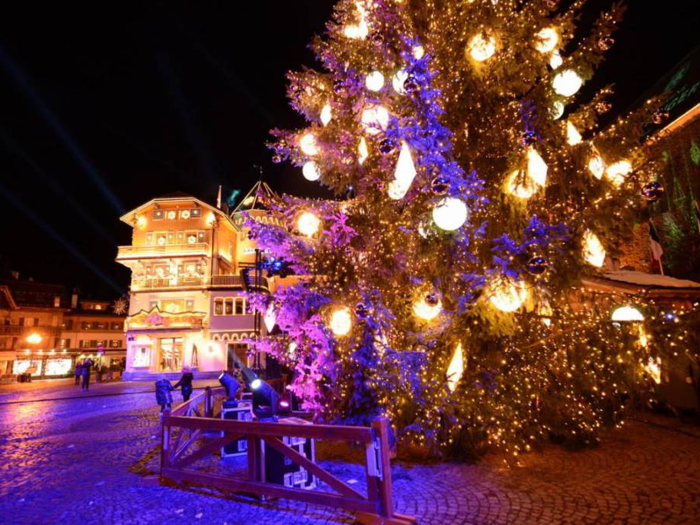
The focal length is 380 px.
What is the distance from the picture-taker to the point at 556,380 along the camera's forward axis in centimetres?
688

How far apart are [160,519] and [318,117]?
7.85m

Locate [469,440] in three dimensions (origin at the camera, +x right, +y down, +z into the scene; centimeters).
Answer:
(218, 326, 694)

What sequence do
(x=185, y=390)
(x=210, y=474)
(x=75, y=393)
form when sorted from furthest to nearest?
(x=75, y=393), (x=185, y=390), (x=210, y=474)

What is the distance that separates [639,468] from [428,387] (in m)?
3.51

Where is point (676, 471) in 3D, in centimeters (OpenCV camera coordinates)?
(495, 317, 585)

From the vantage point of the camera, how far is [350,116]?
803 centimetres

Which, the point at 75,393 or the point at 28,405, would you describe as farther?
the point at 75,393

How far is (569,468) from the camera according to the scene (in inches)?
242

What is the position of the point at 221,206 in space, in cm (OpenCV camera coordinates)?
(-1438, -628, 4179)

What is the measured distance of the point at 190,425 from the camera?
19.7 feet

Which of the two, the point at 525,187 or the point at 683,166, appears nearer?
the point at 525,187

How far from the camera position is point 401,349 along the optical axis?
7.22m

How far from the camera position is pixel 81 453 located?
8.14 meters

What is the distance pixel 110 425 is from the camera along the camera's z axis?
457 inches

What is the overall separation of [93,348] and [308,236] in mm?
59574

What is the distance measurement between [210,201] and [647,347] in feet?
134

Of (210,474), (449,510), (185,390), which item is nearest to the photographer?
(449,510)

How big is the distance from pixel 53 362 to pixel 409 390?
54983 mm

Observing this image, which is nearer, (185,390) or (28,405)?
(185,390)

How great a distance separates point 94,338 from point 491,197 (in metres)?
63.9

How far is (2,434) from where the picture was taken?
10581 mm

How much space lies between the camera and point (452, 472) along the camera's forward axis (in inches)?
245
